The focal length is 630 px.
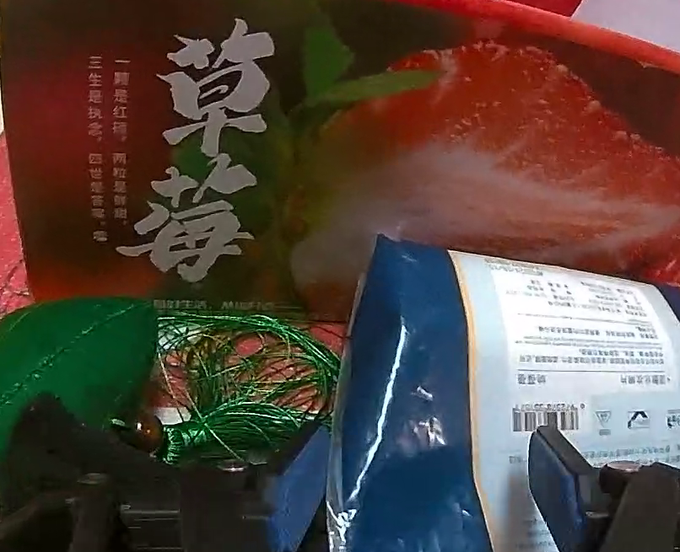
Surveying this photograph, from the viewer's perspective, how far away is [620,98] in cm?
17.1

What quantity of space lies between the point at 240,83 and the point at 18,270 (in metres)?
0.125

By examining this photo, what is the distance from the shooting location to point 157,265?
19.7 cm

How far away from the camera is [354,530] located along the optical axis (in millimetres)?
145

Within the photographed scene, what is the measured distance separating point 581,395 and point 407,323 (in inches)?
2.33

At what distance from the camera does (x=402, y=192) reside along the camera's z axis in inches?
7.42

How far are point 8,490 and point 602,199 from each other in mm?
196

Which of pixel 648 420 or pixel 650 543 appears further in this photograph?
pixel 648 420

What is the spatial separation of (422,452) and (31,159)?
0.439 feet

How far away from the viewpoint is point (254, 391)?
199 mm

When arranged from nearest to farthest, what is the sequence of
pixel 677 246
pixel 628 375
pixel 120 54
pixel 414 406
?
1. pixel 120 54
2. pixel 414 406
3. pixel 628 375
4. pixel 677 246

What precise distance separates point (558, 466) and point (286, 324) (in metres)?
0.127

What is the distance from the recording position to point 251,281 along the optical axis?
0.208 m

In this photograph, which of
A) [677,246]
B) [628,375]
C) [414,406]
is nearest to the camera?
[414,406]

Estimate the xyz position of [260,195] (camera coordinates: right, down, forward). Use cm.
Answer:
(-2.3, -2.3, 18.2)

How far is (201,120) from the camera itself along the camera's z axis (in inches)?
6.33

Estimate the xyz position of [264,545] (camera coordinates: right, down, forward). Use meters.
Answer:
(-0.010, 0.034, 0.075)

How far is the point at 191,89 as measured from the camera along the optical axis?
0.154 metres

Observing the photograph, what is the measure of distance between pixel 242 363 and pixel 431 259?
0.233 ft

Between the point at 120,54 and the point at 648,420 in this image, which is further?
the point at 648,420

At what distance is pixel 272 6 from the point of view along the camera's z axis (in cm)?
14.0

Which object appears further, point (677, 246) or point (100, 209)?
point (677, 246)

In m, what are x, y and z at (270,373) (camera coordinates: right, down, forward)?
(-0.023, 0.032, 0.207)
